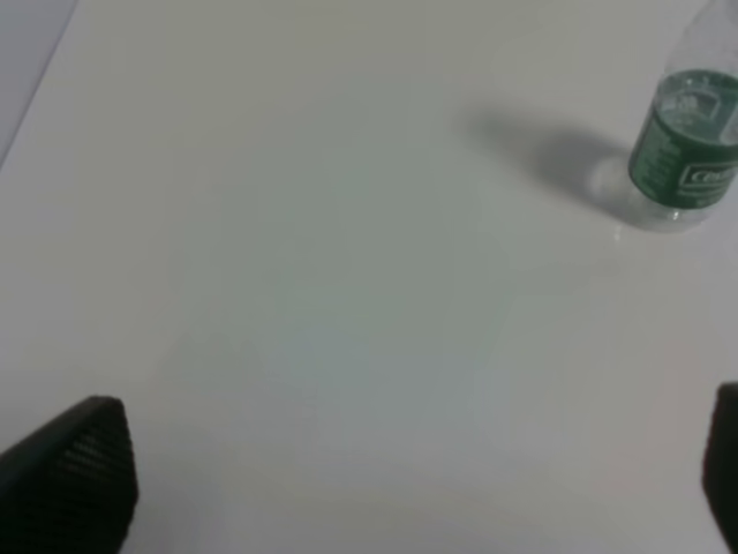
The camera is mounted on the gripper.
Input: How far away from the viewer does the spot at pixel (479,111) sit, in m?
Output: 0.488 m
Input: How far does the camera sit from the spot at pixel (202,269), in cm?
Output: 40.8 cm
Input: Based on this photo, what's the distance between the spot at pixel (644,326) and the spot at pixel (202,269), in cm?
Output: 25.1 cm
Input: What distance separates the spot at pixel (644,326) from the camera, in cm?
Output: 38.6 cm
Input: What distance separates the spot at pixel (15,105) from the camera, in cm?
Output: 50.0 cm
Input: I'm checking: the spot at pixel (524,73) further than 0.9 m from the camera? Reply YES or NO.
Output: NO
